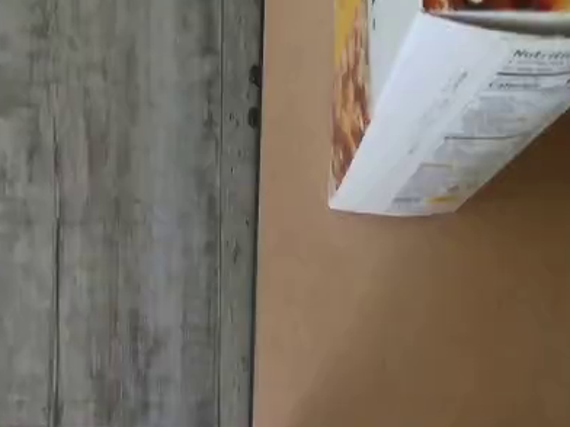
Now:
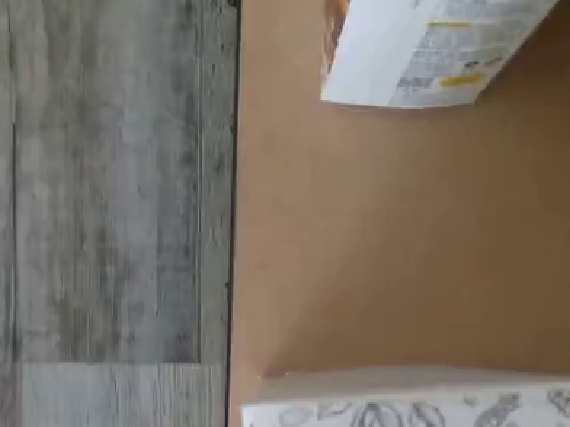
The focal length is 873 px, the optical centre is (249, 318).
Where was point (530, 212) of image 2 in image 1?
[505, 303]
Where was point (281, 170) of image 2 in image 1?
[295, 266]
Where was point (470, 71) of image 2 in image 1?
[452, 193]
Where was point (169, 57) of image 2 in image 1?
[193, 162]
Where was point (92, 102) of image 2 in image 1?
[126, 200]
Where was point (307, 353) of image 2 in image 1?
[318, 423]
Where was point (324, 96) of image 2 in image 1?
[332, 205]
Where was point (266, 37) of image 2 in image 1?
[282, 155]
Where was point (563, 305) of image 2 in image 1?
[535, 382]
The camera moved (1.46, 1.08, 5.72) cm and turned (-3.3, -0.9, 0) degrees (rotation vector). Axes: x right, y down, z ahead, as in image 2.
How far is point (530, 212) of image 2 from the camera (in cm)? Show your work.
In image 1: (505, 303)
Lens distortion: small
With the camera's turn undone = (505, 303) rotated by (3.3, 0.9, 0) degrees = (521, 252)
Parallax in y = 252 - 212 = 40 px
Pixels from centre = 252 - 318 = -66 px
Depth = (focal length * move down - pixels from centre * move ahead) / parallax = (873 * 1.08 - (-66) * 5.72) / 40 = (942.84 - (-377.52)) / 40 = 1320.36 / 40 = 33.0 cm
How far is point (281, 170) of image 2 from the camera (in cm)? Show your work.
In image 1: (295, 266)
Lens distortion: small
With the camera's turn undone = (295, 266) rotated by (3.3, 0.9, 0) degrees = (309, 215)
Parallax in y = 215 - 170 = 45 px
Pixels from centre = 215 - 318 = -103 px
Depth = (focal length * move down - pixels from centre * move ahead) / parallax = (873 * 1.08 - (-103) * 5.72) / 45 = (942.84 - (-589.16)) / 45 = 1532 / 45 = 34.0 cm
